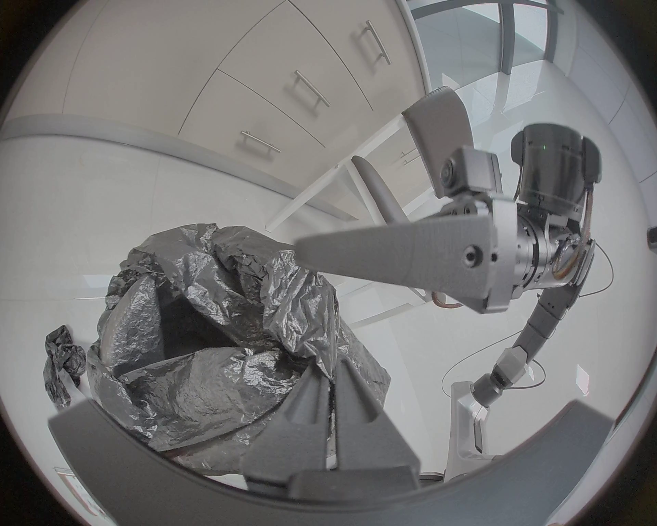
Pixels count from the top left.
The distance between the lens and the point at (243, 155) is 19.9 inches.
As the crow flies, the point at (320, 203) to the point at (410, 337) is 43.9 inches.
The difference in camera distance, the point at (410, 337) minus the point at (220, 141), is 29.5 inches.
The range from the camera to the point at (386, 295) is 48.3 inches.
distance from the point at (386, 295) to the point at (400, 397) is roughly 27.4 inches
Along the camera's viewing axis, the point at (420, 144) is 16.7 inches out.
